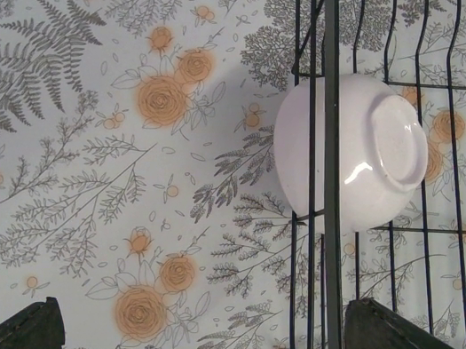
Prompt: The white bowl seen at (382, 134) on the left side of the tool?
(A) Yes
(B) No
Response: B

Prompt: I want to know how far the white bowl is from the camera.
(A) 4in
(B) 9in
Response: B

